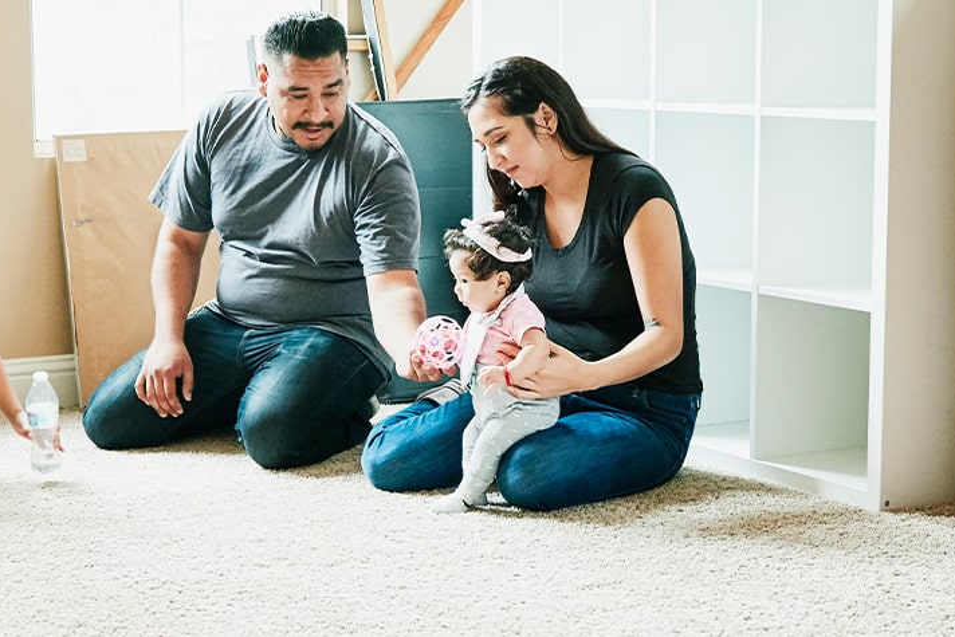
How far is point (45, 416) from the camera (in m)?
3.594
